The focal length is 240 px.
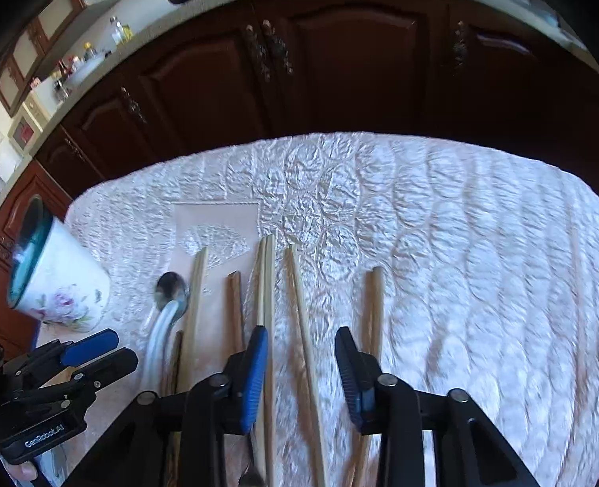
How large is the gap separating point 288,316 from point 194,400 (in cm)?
11.0

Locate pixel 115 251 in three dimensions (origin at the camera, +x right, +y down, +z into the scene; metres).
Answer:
(-0.240, 0.002, 0.253)

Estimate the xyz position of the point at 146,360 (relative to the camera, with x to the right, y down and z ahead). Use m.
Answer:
(-0.137, 0.100, 0.167)

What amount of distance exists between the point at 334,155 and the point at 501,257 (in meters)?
0.149

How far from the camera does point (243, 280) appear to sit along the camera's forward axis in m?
0.188

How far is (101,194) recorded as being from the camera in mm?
264

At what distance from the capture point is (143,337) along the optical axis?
18.1 centimetres

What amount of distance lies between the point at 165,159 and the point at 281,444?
84.2 cm

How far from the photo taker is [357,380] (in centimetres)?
7.5

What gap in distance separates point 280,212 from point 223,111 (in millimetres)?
526

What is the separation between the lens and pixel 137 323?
0.191 metres

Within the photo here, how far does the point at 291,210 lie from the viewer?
19.0 cm

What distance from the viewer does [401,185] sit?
165 mm

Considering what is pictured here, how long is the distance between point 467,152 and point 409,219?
8.1 centimetres

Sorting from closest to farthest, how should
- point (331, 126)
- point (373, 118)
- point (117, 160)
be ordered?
point (373, 118), point (331, 126), point (117, 160)

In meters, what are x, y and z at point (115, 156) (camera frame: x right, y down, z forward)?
(-0.665, -0.343, 0.670)

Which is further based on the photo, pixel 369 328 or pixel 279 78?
pixel 279 78

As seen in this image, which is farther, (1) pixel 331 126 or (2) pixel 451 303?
(1) pixel 331 126

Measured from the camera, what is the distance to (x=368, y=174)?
0.565 feet

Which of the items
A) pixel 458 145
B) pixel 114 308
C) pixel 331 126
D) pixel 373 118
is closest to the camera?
pixel 458 145

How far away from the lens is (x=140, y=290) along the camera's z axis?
210 mm

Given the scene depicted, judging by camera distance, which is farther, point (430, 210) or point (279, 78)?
point (279, 78)

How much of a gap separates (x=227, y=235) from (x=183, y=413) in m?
0.163
